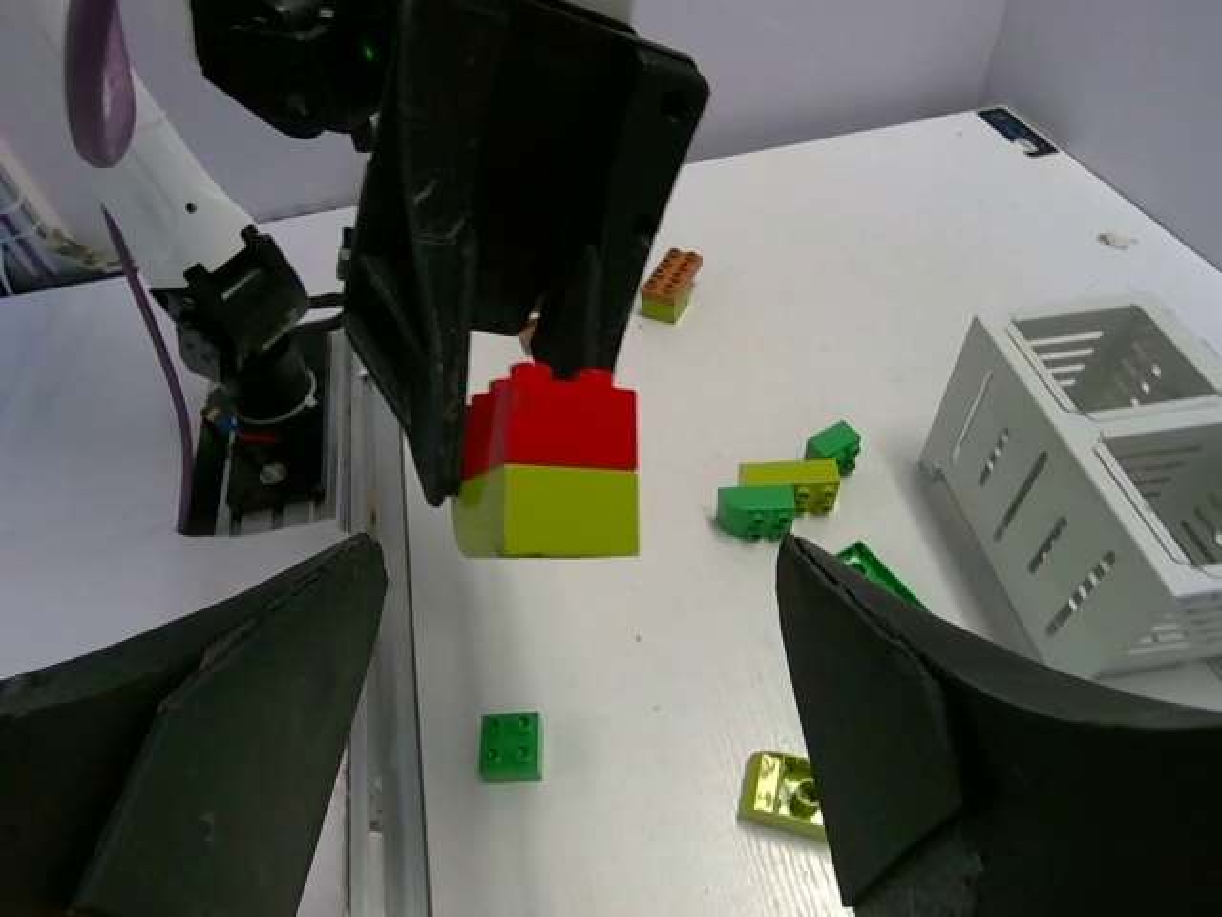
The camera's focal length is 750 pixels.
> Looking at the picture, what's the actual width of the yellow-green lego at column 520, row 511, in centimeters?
1.9 centimeters
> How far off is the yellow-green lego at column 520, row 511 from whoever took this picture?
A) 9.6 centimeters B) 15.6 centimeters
B)
